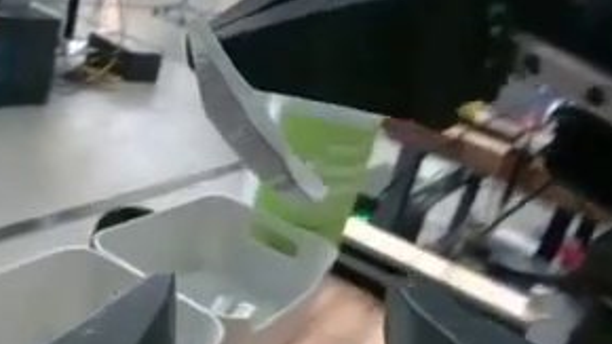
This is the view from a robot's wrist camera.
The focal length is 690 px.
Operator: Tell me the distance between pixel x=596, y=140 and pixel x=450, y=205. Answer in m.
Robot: approximately 2.50 m
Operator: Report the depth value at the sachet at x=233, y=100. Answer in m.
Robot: approximately 0.19 m
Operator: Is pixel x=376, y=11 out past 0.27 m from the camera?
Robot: no
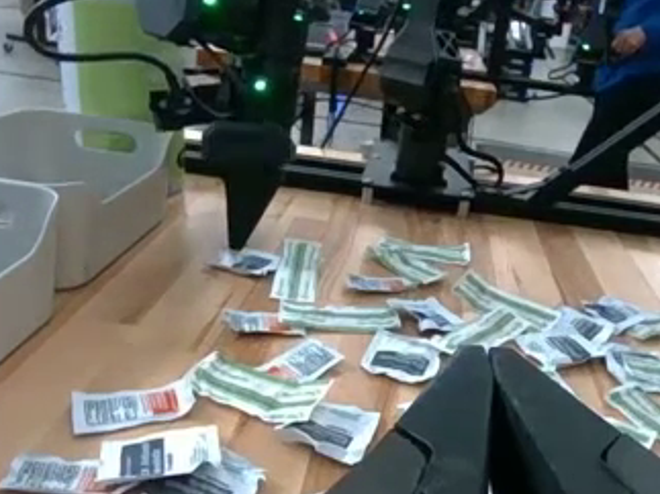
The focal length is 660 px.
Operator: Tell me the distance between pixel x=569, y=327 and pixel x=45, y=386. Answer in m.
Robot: approximately 0.36 m
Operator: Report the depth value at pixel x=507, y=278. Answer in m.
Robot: approximately 0.58 m
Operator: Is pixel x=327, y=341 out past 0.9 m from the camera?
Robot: no
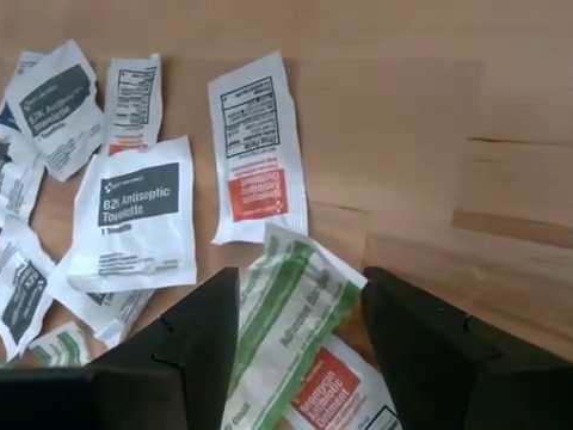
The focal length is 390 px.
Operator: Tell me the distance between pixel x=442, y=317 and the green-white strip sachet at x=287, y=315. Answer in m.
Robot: approximately 0.06 m
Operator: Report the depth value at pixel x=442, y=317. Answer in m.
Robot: approximately 0.07 m
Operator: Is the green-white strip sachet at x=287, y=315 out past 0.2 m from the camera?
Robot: no
